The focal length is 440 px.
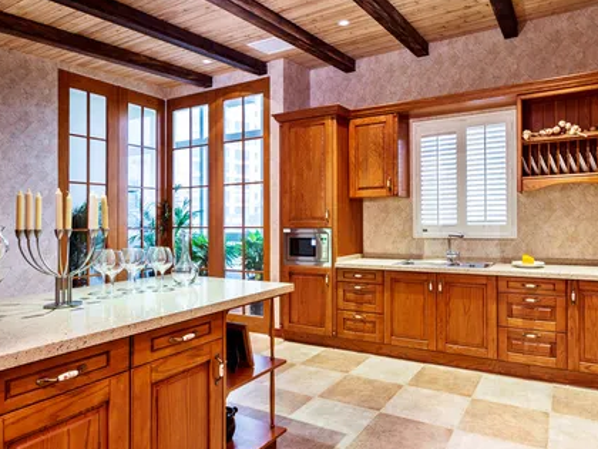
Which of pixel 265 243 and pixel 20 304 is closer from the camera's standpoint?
pixel 20 304

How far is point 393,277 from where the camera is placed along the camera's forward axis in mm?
3946

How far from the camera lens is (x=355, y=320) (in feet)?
13.7

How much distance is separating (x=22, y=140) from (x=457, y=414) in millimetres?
4740

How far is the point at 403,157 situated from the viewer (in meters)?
4.32

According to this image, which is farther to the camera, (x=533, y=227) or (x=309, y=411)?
(x=533, y=227)

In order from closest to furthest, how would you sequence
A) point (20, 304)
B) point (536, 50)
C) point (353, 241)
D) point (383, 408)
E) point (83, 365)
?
point (83, 365) < point (20, 304) < point (383, 408) < point (536, 50) < point (353, 241)

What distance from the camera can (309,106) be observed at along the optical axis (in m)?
5.23

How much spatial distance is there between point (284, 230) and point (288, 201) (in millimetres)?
306

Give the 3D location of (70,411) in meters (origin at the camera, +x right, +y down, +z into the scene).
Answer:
(-0.71, 0.59, 1.46)

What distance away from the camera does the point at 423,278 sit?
377 centimetres

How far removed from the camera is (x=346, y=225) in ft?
14.7

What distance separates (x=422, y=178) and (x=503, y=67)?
1.27 m

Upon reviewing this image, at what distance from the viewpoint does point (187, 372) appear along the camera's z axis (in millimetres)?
1859

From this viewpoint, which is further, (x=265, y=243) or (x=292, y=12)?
(x=265, y=243)

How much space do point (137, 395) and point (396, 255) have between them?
10.8ft

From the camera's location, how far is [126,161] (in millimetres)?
5625

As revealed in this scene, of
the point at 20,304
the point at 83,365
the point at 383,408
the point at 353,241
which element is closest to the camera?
the point at 83,365

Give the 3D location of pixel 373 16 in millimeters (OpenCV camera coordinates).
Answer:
(615, -1690, 3507)

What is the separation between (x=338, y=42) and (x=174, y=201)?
9.80 ft

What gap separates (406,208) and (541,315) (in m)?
1.69

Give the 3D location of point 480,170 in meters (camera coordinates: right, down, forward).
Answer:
(1.73, -0.51, 3.98)

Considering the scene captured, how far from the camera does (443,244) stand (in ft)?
13.9
